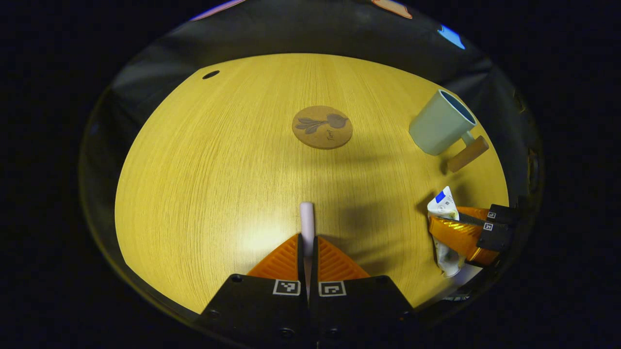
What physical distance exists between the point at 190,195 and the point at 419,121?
0.343 meters

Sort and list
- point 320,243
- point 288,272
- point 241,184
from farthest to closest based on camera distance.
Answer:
point 241,184, point 320,243, point 288,272

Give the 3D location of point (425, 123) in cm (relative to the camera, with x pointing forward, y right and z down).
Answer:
(17.0, 17.1, -8.9)

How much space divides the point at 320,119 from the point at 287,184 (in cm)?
11.5

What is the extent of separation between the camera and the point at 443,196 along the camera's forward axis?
0.405ft

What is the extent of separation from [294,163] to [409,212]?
16.1 cm

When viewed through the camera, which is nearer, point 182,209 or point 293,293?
point 293,293

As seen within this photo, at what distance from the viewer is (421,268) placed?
132 mm

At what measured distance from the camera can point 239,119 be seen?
200mm

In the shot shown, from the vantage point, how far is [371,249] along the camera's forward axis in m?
0.145

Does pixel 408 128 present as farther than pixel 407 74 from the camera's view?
No

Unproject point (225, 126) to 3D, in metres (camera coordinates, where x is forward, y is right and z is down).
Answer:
(0.194, -0.124, -0.084)

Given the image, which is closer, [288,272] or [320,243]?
[288,272]

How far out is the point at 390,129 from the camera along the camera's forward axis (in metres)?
0.215

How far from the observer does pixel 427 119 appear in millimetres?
163

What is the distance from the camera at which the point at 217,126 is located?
0.193 m

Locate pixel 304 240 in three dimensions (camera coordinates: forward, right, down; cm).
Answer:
(13.5, -0.5, 6.8)

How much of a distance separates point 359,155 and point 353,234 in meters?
0.110

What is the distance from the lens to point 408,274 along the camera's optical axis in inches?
5.11

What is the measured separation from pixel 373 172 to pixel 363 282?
0.147 meters

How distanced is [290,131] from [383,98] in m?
0.210

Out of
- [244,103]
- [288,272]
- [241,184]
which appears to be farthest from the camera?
[244,103]

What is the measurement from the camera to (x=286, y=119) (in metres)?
0.207
